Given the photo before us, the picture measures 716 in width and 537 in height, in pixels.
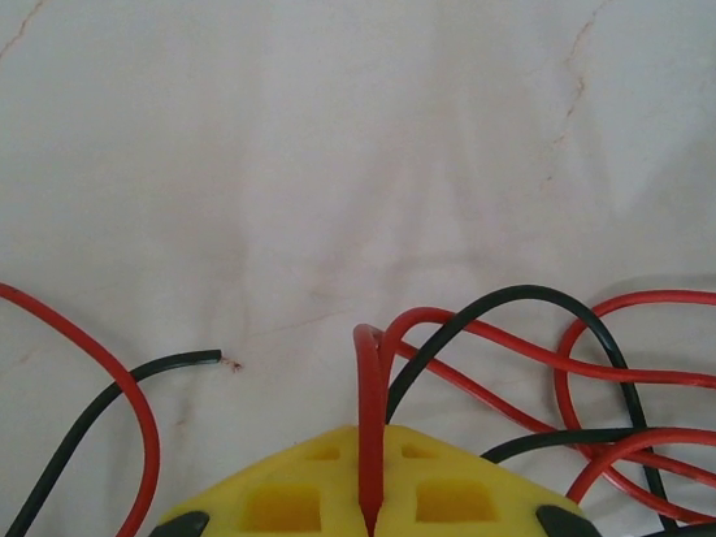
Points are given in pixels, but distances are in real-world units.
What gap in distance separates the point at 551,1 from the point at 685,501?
0.471 ft

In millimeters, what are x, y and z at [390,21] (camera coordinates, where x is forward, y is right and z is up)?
(150, 10, 73)

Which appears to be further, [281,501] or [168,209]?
[168,209]

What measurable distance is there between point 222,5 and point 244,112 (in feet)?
0.117

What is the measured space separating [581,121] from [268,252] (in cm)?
9.6

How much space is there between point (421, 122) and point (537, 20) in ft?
0.165

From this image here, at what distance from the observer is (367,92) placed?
0.145 metres

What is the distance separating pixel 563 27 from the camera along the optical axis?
0.498 ft

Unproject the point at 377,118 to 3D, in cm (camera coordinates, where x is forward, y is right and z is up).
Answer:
(14.4, 0.5, 4.2)

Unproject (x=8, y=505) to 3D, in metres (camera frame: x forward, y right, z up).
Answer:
(0.121, -0.082, -0.056)

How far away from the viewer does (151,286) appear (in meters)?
0.132

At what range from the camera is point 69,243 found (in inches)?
5.28

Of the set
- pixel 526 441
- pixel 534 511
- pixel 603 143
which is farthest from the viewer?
pixel 603 143

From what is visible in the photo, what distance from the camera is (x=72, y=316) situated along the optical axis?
130 mm

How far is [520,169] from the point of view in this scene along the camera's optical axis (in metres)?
0.142

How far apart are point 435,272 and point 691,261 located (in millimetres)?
71

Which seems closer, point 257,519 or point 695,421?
point 257,519

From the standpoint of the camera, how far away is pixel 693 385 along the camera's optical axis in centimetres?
12.8

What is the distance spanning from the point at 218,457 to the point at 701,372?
0.125 m

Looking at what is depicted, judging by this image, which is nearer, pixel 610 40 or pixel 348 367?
pixel 348 367

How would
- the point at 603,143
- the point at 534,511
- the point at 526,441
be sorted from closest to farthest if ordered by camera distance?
1. the point at 534,511
2. the point at 526,441
3. the point at 603,143

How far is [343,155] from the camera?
5.56 inches

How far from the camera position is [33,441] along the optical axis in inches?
4.87
